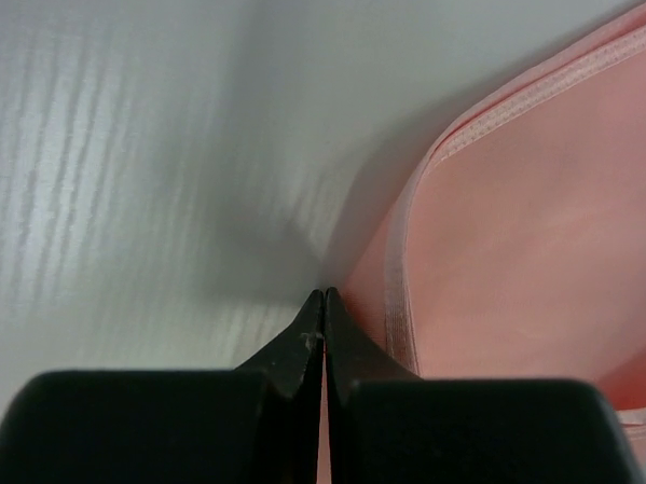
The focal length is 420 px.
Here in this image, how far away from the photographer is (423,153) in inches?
5.44

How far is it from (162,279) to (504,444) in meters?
0.12

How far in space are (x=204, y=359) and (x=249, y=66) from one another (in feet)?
0.32

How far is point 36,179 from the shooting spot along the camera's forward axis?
110 millimetres

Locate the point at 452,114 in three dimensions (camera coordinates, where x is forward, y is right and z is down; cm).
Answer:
(13.5, 4.2, -4.1)

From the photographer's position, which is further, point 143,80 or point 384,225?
point 384,225

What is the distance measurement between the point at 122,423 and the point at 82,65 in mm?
100

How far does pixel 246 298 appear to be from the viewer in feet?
0.47

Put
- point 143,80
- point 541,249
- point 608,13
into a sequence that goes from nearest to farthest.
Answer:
point 143,80
point 608,13
point 541,249

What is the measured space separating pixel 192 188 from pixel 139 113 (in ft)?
0.08

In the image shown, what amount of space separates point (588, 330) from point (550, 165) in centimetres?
9.5

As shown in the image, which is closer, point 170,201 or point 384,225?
point 170,201

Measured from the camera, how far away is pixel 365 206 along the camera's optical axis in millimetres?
141

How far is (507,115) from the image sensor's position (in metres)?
0.14

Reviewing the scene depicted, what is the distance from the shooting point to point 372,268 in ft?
0.49

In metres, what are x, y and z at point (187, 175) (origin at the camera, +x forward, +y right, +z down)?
(0.120, -0.039, -0.019)

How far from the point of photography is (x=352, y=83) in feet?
0.40

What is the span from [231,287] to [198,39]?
0.07 metres

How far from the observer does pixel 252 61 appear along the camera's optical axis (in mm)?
112

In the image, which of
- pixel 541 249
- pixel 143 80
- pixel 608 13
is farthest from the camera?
pixel 541 249

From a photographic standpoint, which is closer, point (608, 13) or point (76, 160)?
point (76, 160)

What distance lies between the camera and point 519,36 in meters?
0.13

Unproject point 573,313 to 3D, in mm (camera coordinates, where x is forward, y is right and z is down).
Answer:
(192, 115, 33)
